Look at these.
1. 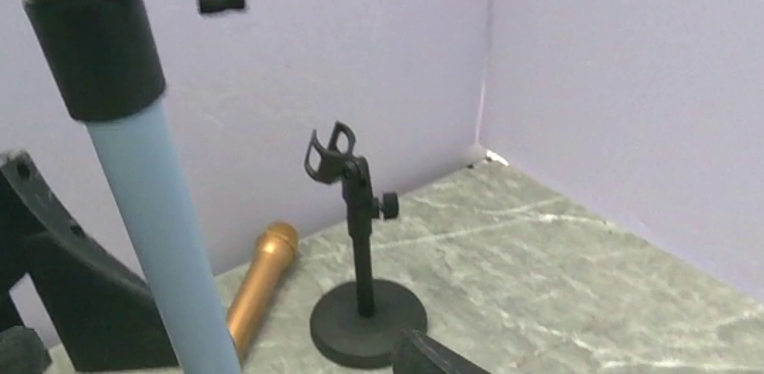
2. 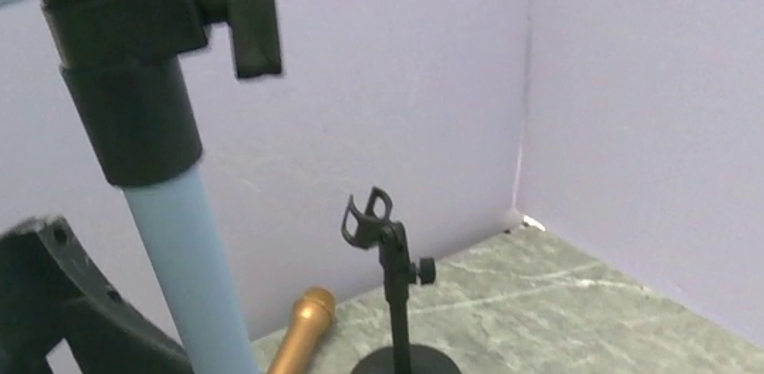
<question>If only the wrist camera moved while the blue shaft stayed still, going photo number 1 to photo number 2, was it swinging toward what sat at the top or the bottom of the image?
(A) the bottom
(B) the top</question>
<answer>B</answer>
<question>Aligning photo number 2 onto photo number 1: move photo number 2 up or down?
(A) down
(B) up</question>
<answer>B</answer>
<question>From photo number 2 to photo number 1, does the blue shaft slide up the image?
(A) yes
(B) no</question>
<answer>A</answer>
